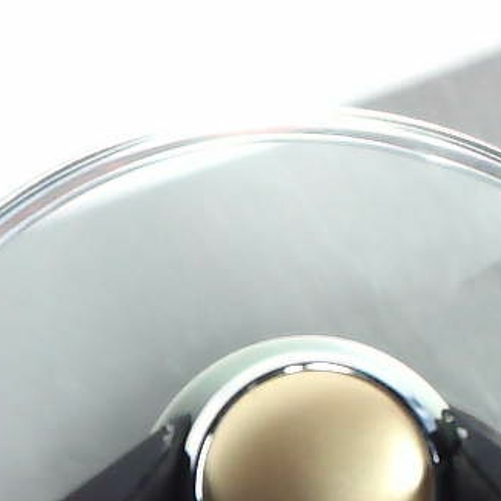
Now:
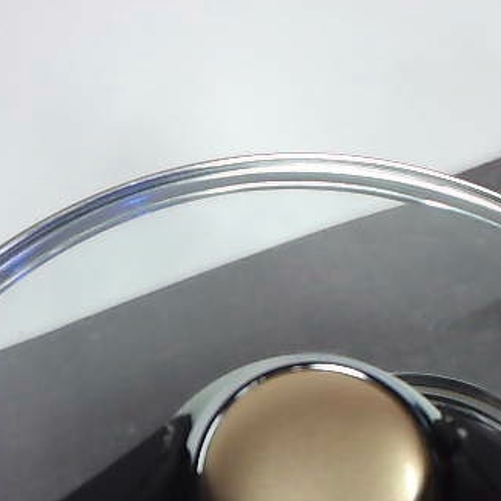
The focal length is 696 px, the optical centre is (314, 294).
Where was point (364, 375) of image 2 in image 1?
moved
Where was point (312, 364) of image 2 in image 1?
moved
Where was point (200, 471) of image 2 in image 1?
moved
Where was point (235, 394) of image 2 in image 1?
moved
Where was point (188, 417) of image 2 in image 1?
on the gripper
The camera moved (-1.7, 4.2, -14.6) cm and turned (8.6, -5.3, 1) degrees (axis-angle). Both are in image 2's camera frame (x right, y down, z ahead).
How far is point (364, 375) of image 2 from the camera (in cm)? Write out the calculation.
Match in image 1: it moved, so can't triangulate
Depth by eye ≈ 11.7 cm
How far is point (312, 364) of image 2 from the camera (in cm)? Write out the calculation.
Match in image 1: it moved, so can't triangulate
Depth by eye ≈ 11.8 cm
